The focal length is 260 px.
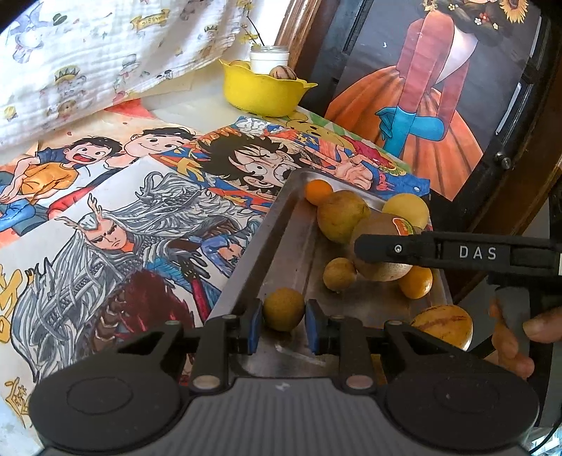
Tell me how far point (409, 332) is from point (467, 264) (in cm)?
5.6

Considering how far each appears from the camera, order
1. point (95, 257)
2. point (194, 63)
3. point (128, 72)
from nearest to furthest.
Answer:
1. point (95, 257)
2. point (128, 72)
3. point (194, 63)

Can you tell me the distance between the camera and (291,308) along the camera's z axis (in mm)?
145

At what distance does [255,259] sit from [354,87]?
0.805 m

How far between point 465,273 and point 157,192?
39.37 inches

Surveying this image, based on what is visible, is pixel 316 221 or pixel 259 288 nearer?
pixel 259 288

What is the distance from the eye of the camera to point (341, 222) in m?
0.231

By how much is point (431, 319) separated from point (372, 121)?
2.659 feet

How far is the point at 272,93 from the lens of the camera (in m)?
0.446

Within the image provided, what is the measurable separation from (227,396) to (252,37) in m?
0.626

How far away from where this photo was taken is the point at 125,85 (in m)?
0.270

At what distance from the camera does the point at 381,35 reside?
0.594m

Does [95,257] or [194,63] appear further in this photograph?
[194,63]

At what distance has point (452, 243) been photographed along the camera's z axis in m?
0.110

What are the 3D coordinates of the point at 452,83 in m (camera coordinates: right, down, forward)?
(0.572, -0.540, 0.612)

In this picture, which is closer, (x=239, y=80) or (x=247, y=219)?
(x=247, y=219)

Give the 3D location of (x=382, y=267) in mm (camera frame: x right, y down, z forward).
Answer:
(74, 17, 184)

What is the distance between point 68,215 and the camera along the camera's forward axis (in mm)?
165

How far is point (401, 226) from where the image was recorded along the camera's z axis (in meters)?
0.183

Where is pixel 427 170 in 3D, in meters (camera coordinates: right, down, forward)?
(0.533, -0.270, 0.827)

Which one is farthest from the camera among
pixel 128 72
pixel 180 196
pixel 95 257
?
pixel 128 72

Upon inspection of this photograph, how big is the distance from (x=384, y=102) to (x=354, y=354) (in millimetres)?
895

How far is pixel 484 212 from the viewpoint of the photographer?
802 mm
